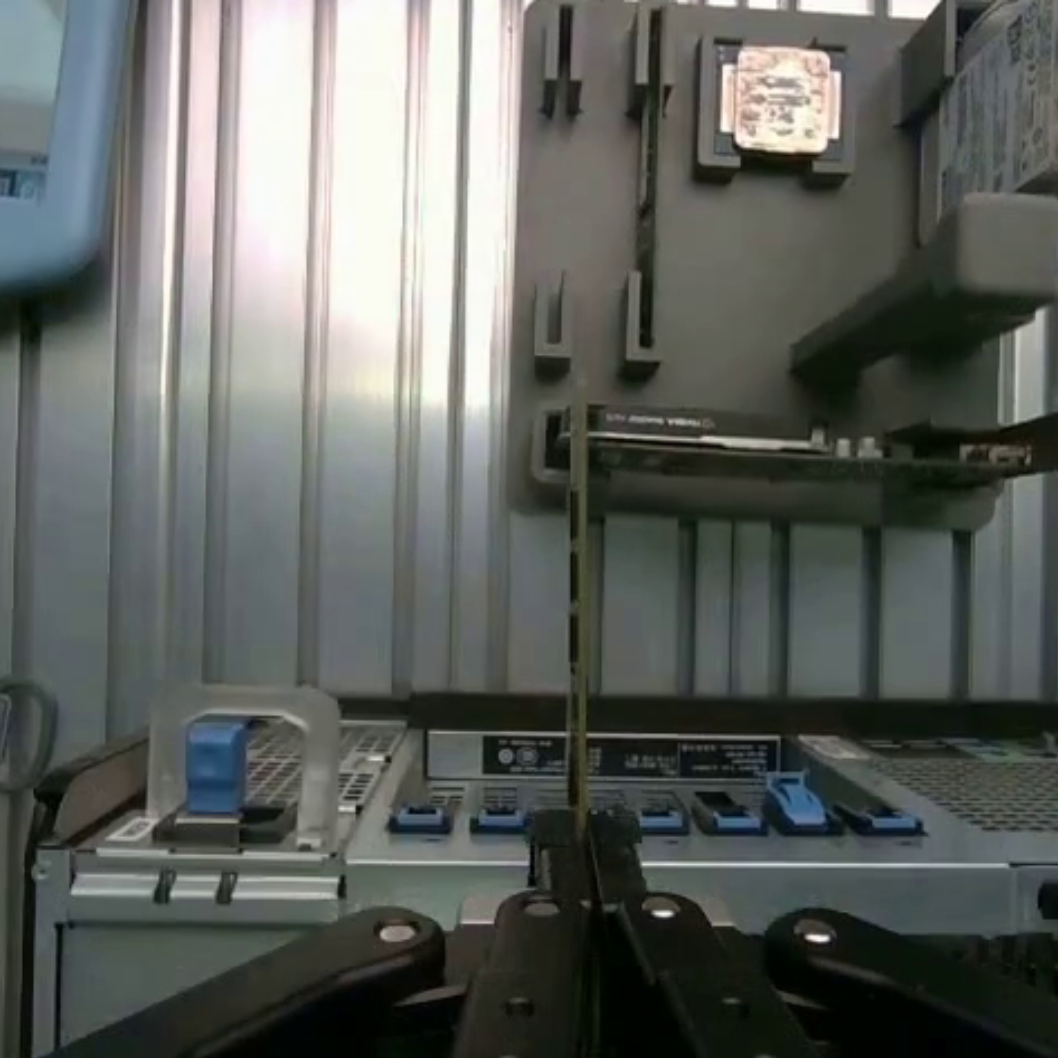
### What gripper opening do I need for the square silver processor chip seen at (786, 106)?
41mm or so.

